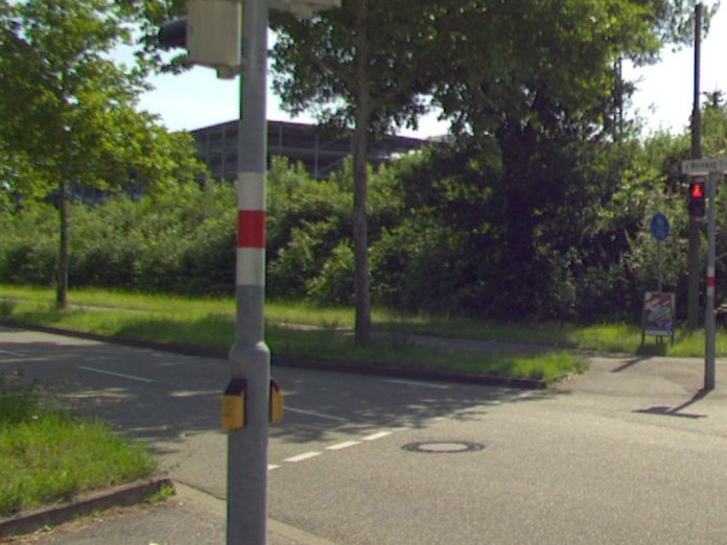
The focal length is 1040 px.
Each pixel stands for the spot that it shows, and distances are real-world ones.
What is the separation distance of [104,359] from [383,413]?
35.9ft

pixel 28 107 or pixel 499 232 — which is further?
pixel 28 107

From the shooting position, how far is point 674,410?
43.4 feet

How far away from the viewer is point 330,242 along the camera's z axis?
157 ft

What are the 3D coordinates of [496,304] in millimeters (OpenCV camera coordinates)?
(4324, 1007, 33720)

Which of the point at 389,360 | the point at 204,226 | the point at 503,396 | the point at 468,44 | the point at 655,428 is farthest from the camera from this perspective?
the point at 204,226

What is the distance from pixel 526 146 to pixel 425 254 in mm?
8850

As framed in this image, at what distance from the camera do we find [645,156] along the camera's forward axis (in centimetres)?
3194

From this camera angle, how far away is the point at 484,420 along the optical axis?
39.2 ft

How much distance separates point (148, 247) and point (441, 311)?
32468 millimetres

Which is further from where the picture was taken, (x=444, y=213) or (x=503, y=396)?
(x=444, y=213)

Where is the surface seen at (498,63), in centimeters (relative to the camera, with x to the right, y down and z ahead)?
(228, -346, 1756)

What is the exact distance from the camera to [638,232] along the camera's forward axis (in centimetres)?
3097

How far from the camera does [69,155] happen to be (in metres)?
35.8

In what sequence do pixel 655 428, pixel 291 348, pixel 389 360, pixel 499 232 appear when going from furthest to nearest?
pixel 499 232
pixel 291 348
pixel 389 360
pixel 655 428

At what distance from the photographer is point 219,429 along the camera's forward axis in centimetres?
1115

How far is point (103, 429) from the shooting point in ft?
36.5

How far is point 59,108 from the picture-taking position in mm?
33710

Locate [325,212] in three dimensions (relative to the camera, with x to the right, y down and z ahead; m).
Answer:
(-1.65, -2.75, 50.67)

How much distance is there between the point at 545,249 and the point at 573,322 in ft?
9.96

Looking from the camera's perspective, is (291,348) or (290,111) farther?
(290,111)

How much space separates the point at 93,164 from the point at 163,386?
19.2 metres

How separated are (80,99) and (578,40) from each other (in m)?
22.1
